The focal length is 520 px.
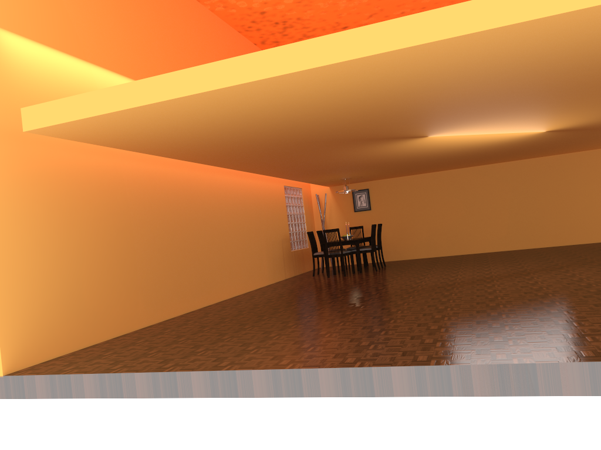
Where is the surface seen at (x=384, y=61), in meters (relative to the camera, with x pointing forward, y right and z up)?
(3.00, 0.49, 0.94)

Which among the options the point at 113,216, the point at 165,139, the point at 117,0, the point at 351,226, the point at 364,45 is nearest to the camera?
the point at 364,45

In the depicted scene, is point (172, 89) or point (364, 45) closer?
point (364, 45)

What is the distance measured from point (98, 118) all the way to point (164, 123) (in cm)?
49

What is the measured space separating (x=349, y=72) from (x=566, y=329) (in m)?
2.09

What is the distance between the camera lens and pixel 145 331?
5.07m

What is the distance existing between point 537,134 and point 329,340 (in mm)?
4603

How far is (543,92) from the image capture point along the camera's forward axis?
4274 millimetres

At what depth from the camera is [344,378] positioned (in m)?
2.95

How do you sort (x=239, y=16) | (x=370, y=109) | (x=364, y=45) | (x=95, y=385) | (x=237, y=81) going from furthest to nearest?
(x=239, y=16), (x=370, y=109), (x=95, y=385), (x=237, y=81), (x=364, y=45)

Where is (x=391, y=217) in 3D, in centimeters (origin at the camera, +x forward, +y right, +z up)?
(1081, 188, 15)

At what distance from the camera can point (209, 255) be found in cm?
681

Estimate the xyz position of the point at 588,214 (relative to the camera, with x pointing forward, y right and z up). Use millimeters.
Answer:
(9638, 5331, 201)

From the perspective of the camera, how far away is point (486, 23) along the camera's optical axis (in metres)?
2.67

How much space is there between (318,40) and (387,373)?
1.91 m

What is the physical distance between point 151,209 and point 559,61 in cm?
415

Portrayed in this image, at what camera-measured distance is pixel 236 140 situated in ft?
15.9

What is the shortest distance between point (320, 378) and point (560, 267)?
15.4 feet

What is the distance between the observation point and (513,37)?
111 inches

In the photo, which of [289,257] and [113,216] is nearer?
[113,216]

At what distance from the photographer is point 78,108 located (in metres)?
3.50

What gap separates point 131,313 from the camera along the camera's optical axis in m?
5.19

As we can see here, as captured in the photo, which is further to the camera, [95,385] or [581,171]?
[581,171]
